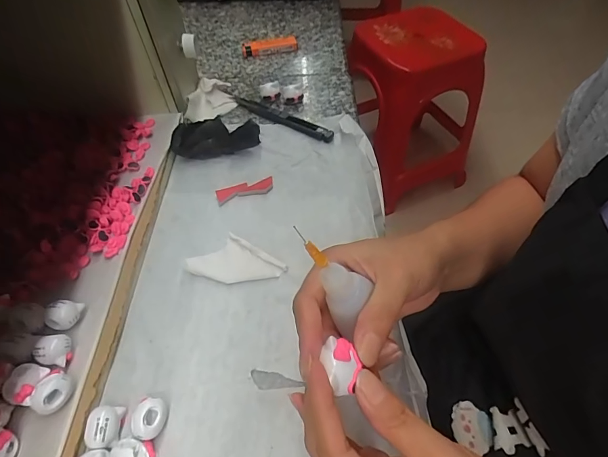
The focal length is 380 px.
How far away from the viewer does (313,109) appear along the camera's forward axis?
0.475 m

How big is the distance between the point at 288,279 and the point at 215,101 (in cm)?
26.9

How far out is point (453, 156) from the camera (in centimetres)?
130.3

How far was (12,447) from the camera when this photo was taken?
0.787ft

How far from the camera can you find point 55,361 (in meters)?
0.265

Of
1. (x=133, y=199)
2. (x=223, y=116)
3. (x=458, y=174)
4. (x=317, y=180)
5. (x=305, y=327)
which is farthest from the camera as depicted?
(x=458, y=174)

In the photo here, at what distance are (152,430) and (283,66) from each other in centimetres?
47.1

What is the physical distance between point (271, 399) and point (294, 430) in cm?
2.6

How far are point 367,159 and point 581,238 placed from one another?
232 mm

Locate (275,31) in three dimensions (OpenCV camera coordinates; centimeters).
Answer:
(-4.6, -31.8, 62.0)

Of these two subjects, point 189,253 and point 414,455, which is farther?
point 189,253

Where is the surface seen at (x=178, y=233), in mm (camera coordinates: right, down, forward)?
(-119, 5, 364)

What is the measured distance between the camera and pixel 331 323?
217 mm

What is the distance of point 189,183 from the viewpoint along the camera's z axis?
1.324 ft

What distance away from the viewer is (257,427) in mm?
259

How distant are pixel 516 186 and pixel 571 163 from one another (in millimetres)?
119

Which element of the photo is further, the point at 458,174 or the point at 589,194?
the point at 458,174

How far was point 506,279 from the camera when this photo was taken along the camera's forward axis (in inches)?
10.23

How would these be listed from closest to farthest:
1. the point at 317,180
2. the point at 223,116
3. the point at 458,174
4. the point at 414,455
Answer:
the point at 414,455
the point at 317,180
the point at 223,116
the point at 458,174

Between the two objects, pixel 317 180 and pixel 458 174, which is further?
pixel 458 174

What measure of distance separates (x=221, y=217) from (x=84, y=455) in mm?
209

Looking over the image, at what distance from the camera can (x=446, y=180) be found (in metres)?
1.422

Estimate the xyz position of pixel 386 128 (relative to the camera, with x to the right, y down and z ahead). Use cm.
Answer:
(23.5, -28.3, 108.7)
